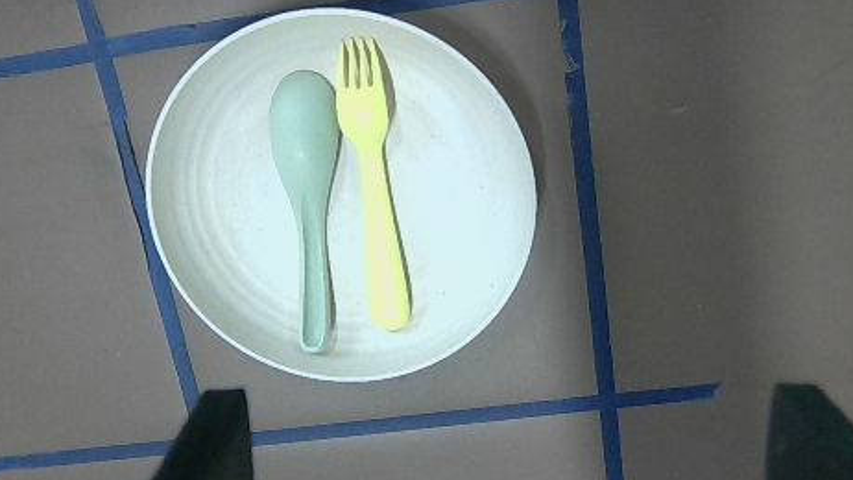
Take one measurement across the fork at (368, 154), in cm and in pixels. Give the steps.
Real span ≈ 15.7 cm
Edge pixels: (358, 37), (385, 329)
Span in pixels = √((385 − 358)² + (329 − 37)²) = 293 px
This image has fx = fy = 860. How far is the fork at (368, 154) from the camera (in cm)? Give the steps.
Distance from the camera = focal length × real span ÷ span in pixels = 860 × 15.7 ÷ 293 = 46.1 cm
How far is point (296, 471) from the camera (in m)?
0.521
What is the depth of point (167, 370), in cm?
50.4
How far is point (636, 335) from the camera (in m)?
0.482
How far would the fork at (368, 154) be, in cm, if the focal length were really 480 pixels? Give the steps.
Distance from the camera = focal length × real span ÷ span in pixels = 480 × 15.7 ÷ 293 = 25.7 cm
